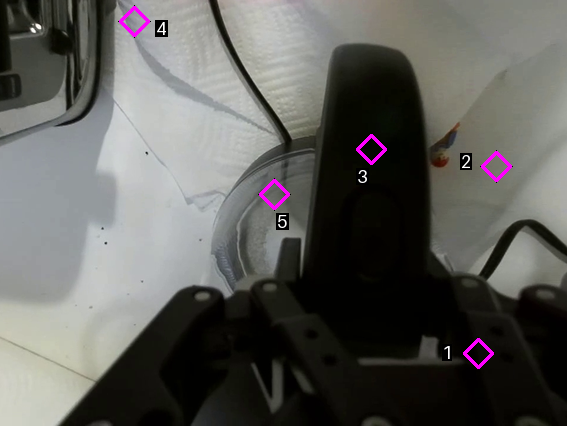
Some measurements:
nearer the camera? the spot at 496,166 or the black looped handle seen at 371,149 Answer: black looped handle seen at 371,149
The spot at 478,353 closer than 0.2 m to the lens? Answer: yes
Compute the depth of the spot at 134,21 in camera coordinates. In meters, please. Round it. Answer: 0.29
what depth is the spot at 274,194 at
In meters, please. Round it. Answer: 0.30
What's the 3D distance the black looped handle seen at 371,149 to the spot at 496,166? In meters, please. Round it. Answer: 0.20
